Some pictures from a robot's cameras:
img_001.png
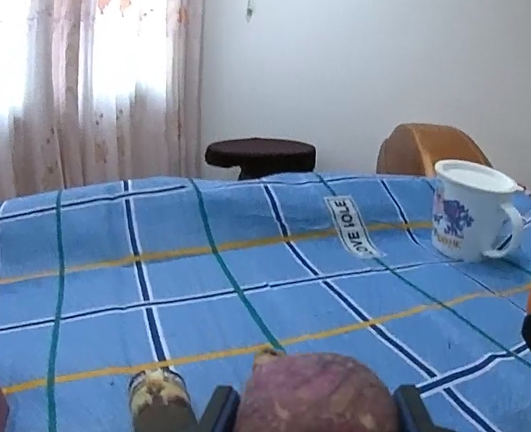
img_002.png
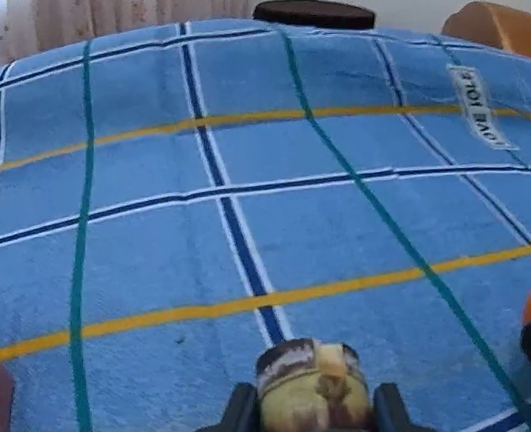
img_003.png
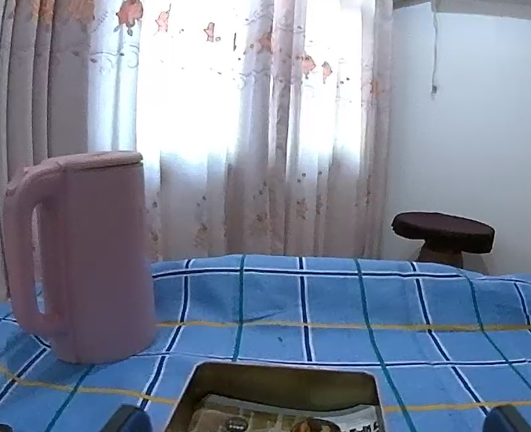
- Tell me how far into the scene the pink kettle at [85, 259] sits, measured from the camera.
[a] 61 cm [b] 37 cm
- [b]
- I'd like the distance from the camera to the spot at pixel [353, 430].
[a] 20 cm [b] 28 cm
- [b]
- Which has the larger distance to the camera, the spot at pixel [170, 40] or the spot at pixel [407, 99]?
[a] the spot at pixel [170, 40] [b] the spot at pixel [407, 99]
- [b]
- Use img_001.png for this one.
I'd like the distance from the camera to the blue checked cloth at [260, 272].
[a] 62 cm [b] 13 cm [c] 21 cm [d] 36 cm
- [d]
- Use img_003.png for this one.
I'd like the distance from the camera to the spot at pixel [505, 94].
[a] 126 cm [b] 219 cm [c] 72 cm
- [b]
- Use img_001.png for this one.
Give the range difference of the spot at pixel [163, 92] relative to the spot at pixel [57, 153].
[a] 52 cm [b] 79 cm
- [b]
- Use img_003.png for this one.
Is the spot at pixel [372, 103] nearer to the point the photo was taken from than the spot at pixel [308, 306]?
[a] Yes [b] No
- [b]
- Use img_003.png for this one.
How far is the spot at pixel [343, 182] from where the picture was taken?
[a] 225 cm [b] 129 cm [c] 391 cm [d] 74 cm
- [a]
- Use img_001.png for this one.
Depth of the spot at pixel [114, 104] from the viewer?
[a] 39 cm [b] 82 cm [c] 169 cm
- [c]
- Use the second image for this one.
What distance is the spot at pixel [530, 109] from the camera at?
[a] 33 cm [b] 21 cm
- [a]
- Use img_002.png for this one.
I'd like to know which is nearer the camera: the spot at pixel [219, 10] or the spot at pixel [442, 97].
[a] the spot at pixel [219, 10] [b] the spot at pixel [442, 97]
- [b]
